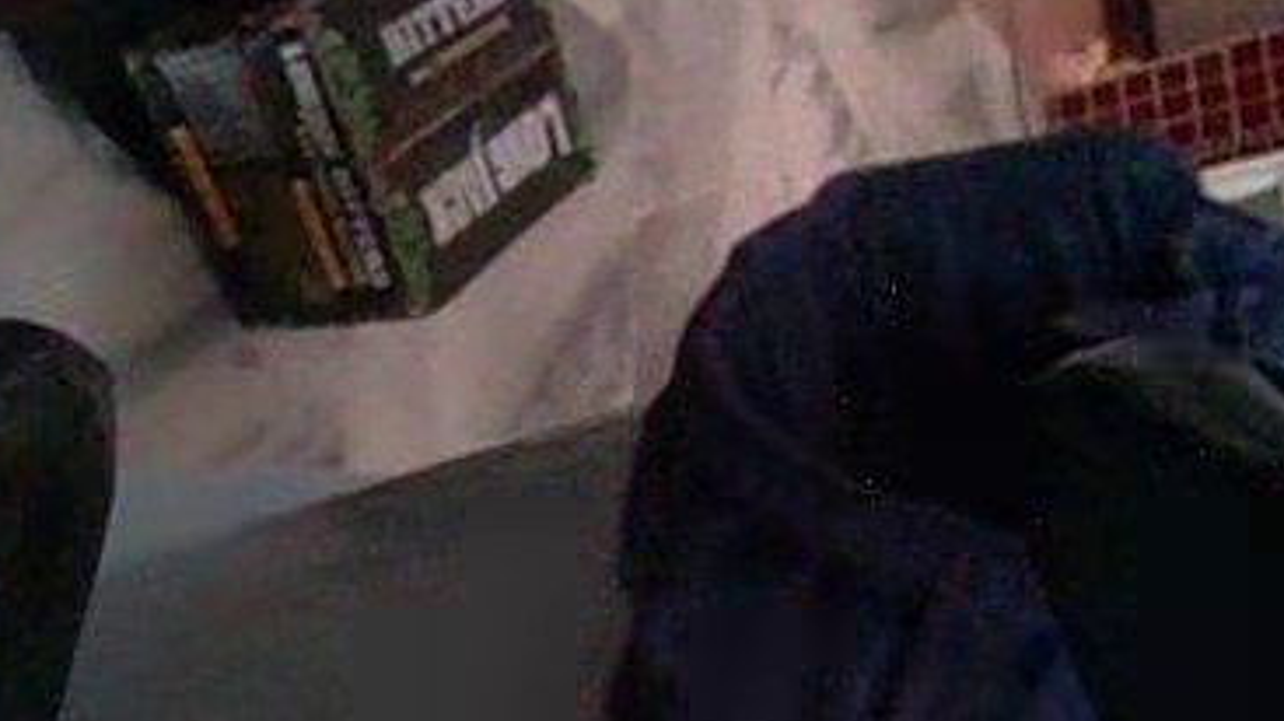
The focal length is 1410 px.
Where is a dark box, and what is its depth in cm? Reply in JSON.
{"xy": [369, 120], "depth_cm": 82.2}
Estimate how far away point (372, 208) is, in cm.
83.0
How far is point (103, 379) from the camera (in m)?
0.101
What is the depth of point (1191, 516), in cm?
7.9
